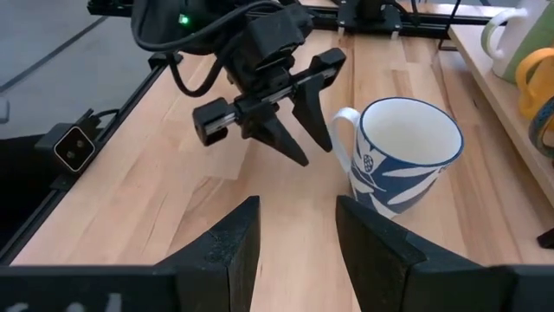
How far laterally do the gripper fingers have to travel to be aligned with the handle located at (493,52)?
right by 288 mm
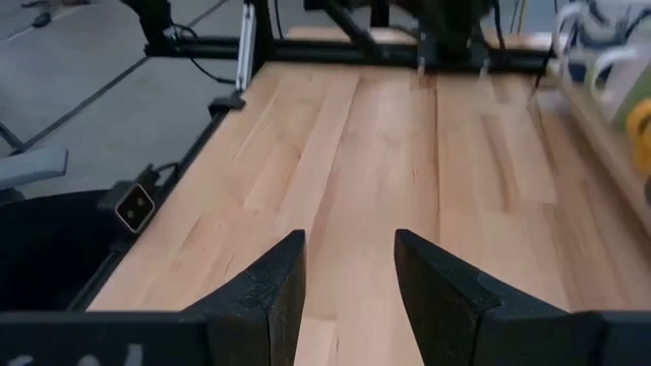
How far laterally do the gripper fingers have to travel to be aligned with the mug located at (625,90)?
right by 329 mm
